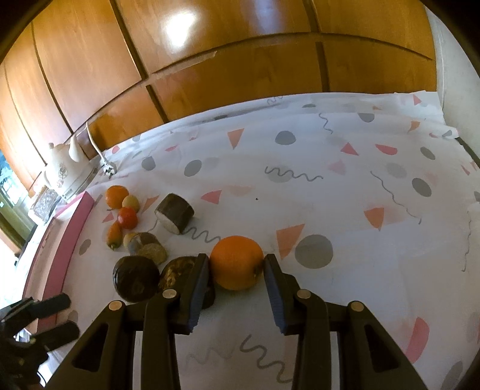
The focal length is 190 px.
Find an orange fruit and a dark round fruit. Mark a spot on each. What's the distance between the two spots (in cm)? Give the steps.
Orange fruit: pixel (235, 257), depth: about 11.1 cm
Dark round fruit: pixel (135, 274), depth: about 12.0 cm
Gap in the image plane: about 7.9 cm
Depth gap = 12.0 - 11.1 = 0.9 cm
Total distance = sqrt(gap in the image plane^2 + depth gap^2) = sqrt(7.9^2 + 0.9^2) = 8.0 cm
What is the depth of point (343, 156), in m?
0.191
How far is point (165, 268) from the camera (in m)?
0.131
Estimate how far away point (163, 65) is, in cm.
29.4
